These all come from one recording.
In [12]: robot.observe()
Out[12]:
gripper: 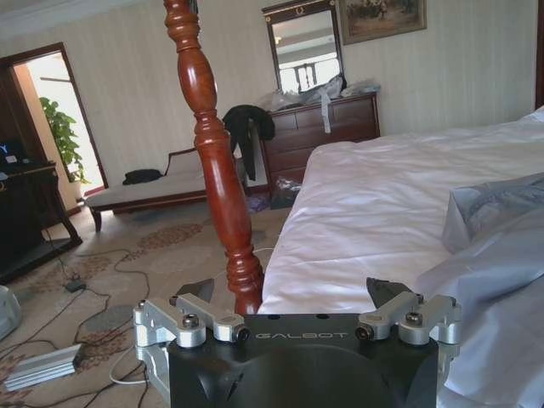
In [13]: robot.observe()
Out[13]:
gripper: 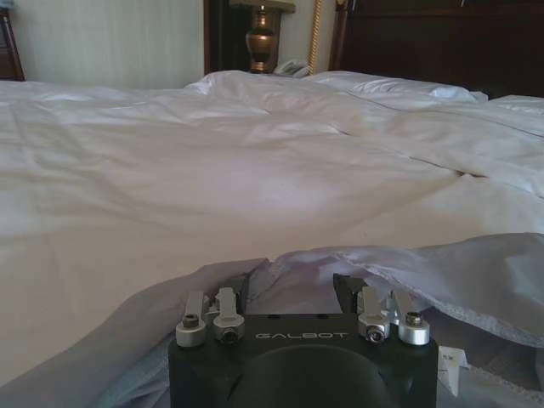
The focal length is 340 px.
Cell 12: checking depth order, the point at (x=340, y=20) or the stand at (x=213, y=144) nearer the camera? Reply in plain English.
Closer: the stand at (x=213, y=144)
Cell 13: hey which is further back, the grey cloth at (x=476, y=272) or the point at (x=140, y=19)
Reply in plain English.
The point at (x=140, y=19), by depth.
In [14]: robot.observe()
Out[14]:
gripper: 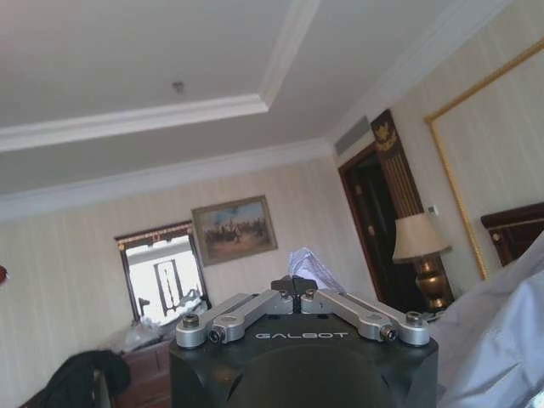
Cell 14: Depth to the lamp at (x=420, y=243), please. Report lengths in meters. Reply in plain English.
2.44 meters.
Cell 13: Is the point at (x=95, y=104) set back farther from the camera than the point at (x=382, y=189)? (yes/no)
yes
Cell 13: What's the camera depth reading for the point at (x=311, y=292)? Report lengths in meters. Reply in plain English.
I'd say 0.22 meters.
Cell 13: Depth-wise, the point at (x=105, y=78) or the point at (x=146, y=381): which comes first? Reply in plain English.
Looks like the point at (x=146, y=381).
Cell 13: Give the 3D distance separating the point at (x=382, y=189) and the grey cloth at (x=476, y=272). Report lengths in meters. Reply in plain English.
roughly 0.25 meters
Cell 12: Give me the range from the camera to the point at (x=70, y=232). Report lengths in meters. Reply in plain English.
Approximately 3.23 meters.
